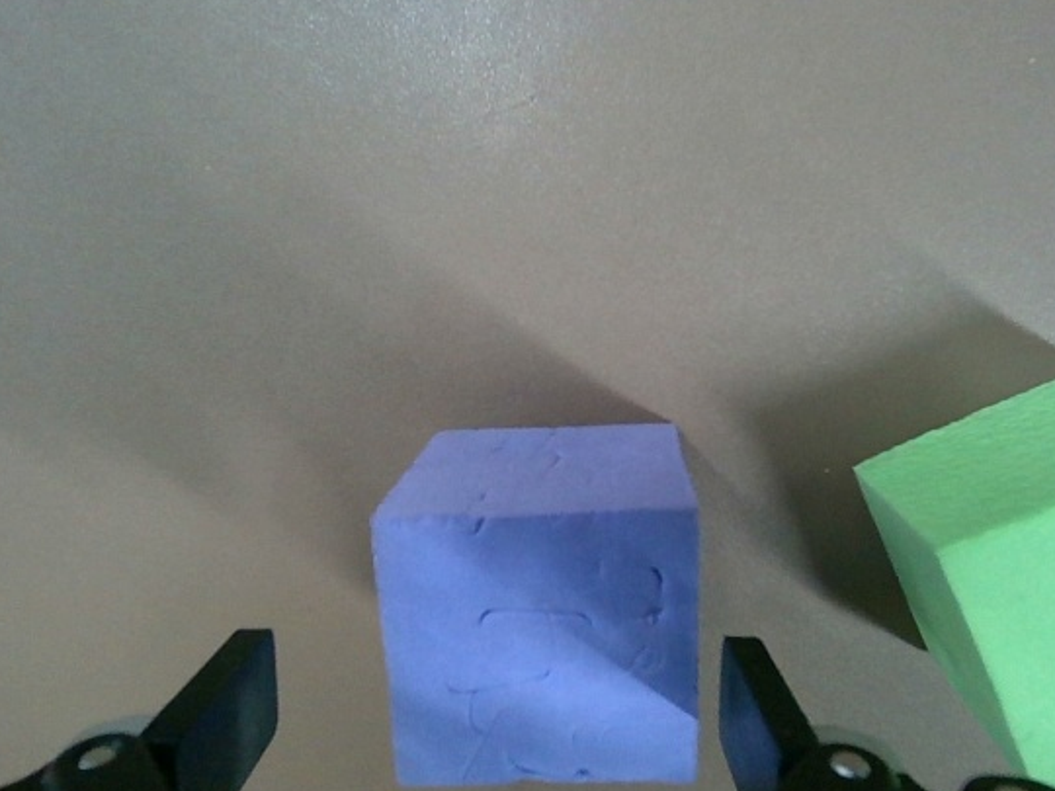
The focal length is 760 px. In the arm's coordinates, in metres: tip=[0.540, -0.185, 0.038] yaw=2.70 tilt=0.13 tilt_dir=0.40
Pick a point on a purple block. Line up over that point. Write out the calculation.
Purple block: pixel (544, 604)
Where the gripper would land: (499, 673)
Offset right in the picture ~ 0.012 m
Offset up in the picture ~ 0.024 m
Picture right, in the arm's axes = (cos(yaw), sin(yaw)) = (cos(2.70), sin(2.70)) = (-0.904, 0.427)
Picture up, in the arm's axes = (-sin(yaw), cos(yaw)) = (-0.427, -0.904)
Move = offset right * picture right + offset up * picture up = 0.012 * (-0.904, 0.427) + 0.024 * (-0.427, -0.904) = (-0.021, -0.017) m
Goal = tip + move = (0.540, -0.185) + (-0.021, -0.017) = (0.519, -0.202) m
Distance to move = sqrt((-0.021)**2 + (-0.017)**2) = 0.027 m
Lined up already (within 0.02 m)? 0.027 >= 0.02, so no
